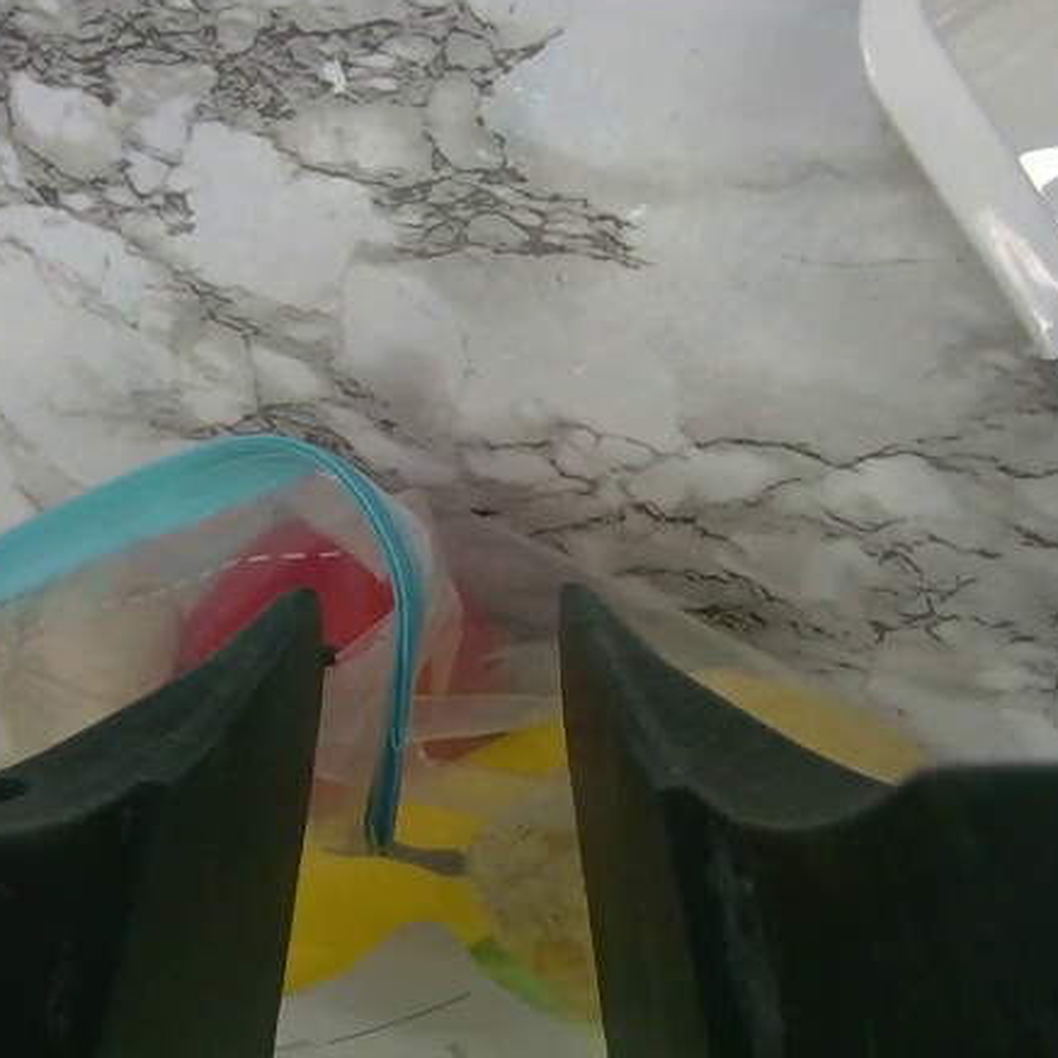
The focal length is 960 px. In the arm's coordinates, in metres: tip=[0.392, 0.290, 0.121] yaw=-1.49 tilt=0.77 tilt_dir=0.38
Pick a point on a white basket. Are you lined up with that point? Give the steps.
White basket: at (967, 149)
Where the gripper would land if it went straight down: (566, 501)
Gap right in the image ≈ 0.075 m
Gap up in the image ≈ 0.067 m
Image right, in the arm's axes = (cos(yaw), sin(yaw)) = (cos(-1.49), sin(-1.49)) = (0.081, -0.997)
Image up, in the arm's axes = (-sin(yaw), cos(yaw)) = (0.997, 0.081)
Move = gap right × image right + gap up × image up = 0.075 × (0.081, -0.997) + 0.067 × (0.997, 0.081) = (0.073, -0.069) m
New position = tip + move = (0.392, 0.290) + (0.073, -0.069) = (0.465, 0.221) m
Length of the move = √(0.073² + (-0.069)²) = 0.100 m
Lined up (within 0.02 m)? 0.100 ≥ 0.02, so no
